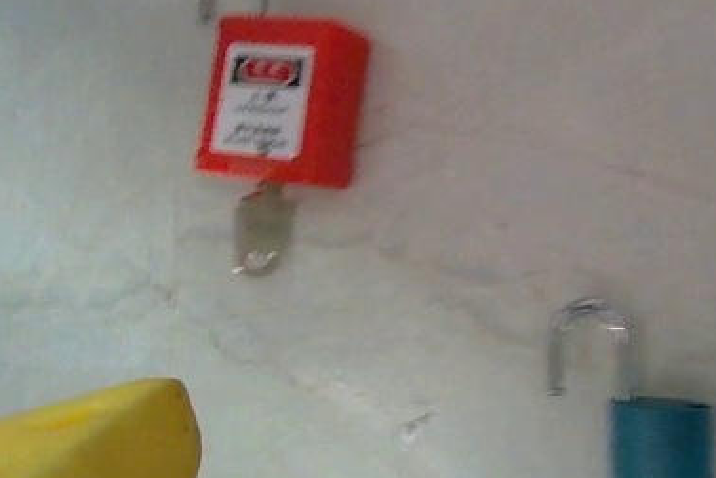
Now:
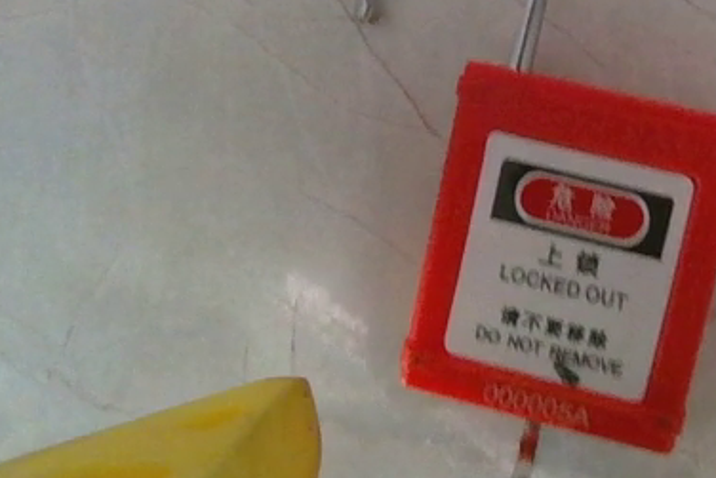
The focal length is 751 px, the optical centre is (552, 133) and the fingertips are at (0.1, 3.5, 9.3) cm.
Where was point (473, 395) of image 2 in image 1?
[223, 169]
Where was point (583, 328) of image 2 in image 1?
[269, 127]
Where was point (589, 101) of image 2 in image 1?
[269, 21]
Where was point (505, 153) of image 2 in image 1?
[236, 52]
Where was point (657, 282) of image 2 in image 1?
[299, 97]
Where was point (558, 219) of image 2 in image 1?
[258, 77]
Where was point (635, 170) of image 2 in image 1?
[289, 47]
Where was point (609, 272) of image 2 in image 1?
[279, 98]
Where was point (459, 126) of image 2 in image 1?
[218, 45]
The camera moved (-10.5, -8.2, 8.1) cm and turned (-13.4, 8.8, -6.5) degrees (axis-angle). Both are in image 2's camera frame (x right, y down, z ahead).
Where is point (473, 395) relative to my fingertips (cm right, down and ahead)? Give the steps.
Same point in image 1: (223, 169)
Lens distortion: small
Without the rotation = (223, 169) rotated by (13.4, -8.8, 6.5) degrees = (73, -62)
Shift in y = -62 - 395 = -457 px
Pixels from centre = -62 - 133 = -195 px
Depth = (focal length * move down - pixels from centre * move ahead) / shift = (751 * (-8.2) - (-195) * 8.1) / (-457) = (-6158.2 - (-1579.5)) / (-457) = -4578.7 / (-457) = 10.0 cm
Right of the camera = (x - centre x) * depth / focal length = (473 - 552) * 10.0 / 751 = -1.1 cm
Down from the camera = (y - centre y) * depth / focal length = (395 - 133) * 10.0 / 751 = 3.5 cm
Offset = (right, down, depth) - fingertips = (-1.1, 3.5, 10.0) - (0.1, 3.5, 9.3) = (-1.2, 0.0, 0.7) cm
Is that point where the fingertips would close? maybe
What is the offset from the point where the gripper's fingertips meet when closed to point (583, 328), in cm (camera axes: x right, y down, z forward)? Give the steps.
Same point in image 1: (269, 127)
Lens distortion: small
Without the rotation = (269, 127) rotated by (13.4, -8.8, 6.5) degrees = (128, -103)
Shift in x = 128 - 583 = -455 px
Pixels from centre = 128 - 552 = -424 px
Depth = (focal length * move right - pixels from centre * move ahead) / shift = (751 * (-10.5) - (-424) * 8.1) / (-455) = (-7885.5 - (-3434.4)) / (-455) = -4451.1 / (-455) = 9.8 cm
Right of the camera = (x - centre x) * depth / focal length = (583 - 552) * 9.8 / 751 = 0.4 cm
Down from the camera = (y - centre y) * depth / focal length = (328 - 133) * 9.8 / 751 = 2.5 cm
Offset = (right, down, depth) - fingertips = (0.4, 2.5, 9.8) - (0.1, 3.5, 9.3) = (0.3, -1.0, 0.5) cm
Is that point where the fingertips would close? maybe
